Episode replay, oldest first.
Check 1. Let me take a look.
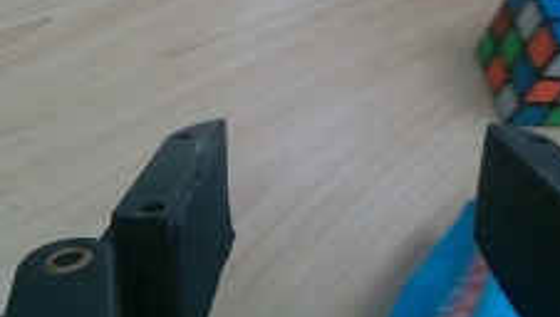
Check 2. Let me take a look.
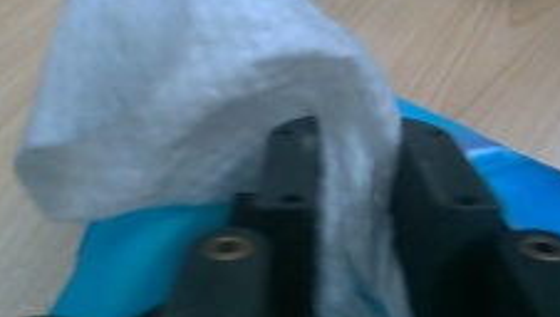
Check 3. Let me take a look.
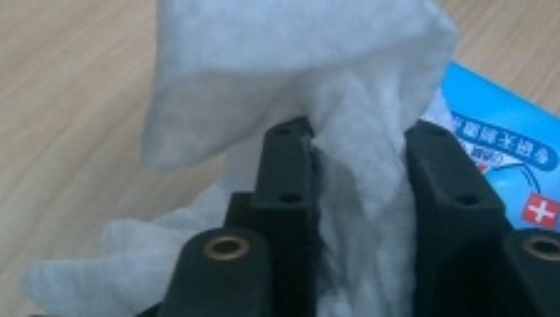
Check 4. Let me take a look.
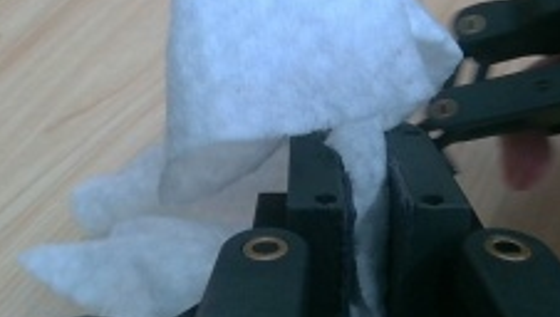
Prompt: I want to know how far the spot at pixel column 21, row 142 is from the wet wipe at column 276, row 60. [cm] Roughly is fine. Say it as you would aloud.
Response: seventeen centimetres

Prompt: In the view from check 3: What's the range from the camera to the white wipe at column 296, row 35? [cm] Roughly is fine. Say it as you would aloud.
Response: nine centimetres

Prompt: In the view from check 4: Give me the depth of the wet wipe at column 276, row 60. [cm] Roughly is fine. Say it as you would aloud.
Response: nine centimetres

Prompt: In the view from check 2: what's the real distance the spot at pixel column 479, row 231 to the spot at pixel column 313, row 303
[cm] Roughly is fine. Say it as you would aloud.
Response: three centimetres

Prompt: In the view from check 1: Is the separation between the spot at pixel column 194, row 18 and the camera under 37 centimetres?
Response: yes

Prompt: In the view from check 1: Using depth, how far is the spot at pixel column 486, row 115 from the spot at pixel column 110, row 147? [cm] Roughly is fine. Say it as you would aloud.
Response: nineteen centimetres

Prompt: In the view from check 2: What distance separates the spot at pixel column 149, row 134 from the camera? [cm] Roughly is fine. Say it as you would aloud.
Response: ten centimetres

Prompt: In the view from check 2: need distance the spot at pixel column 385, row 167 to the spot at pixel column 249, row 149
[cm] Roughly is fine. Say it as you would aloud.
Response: three centimetres

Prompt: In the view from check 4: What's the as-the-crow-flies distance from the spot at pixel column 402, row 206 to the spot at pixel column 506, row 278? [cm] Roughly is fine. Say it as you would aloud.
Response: two centimetres

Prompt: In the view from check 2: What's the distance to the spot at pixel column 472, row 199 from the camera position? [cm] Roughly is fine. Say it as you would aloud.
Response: eight centimetres

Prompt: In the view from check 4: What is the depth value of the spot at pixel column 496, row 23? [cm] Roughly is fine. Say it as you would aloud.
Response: thirteen centimetres

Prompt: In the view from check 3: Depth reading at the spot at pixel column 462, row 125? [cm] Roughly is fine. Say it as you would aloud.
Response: sixteen centimetres

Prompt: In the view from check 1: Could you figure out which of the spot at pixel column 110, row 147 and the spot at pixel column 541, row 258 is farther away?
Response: the spot at pixel column 110, row 147

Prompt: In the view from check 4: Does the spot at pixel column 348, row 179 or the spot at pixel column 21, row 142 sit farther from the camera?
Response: the spot at pixel column 21, row 142

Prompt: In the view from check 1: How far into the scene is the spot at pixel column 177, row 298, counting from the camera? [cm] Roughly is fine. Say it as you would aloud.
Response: eight centimetres

